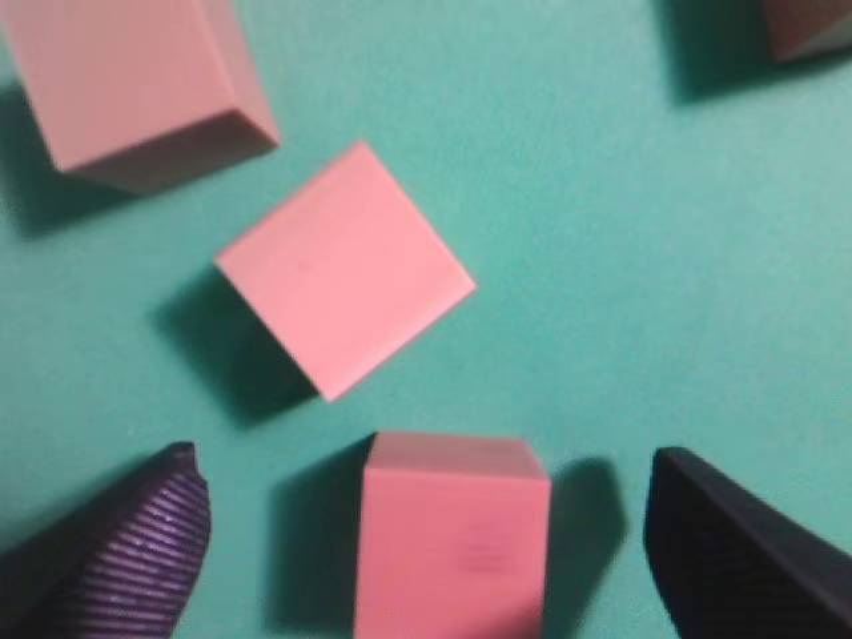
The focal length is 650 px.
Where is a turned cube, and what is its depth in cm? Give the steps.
Location: (344, 266)
Endpoints: (272, 332), (420, 213)
Span in pixels = sqrt((420 - 272)**2 + (332 - 213)**2) = 190 px
Actual span ~ 3.0 cm
Distance from the camera = focal length * actual span / span in pixels = 650 * 3.0 / 190 = 10.3 cm
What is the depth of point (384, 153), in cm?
13.1
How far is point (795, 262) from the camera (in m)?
0.131
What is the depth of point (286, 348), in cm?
10.4
